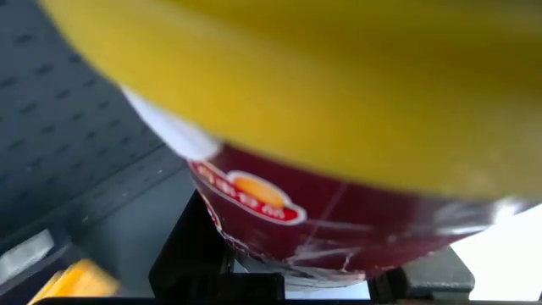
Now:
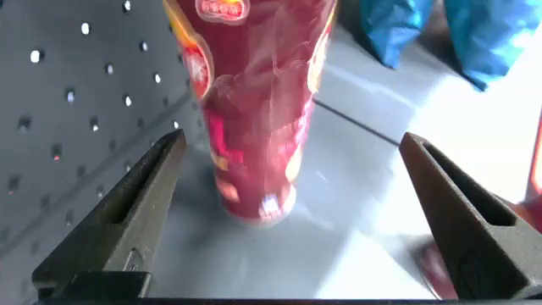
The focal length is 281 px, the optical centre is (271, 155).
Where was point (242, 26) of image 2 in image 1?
moved
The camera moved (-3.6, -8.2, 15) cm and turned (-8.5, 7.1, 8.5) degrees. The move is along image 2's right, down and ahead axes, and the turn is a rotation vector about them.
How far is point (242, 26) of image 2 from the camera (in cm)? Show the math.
Same point in image 1: it moved, so can't triangulate
Depth ≈ 8.5 cm
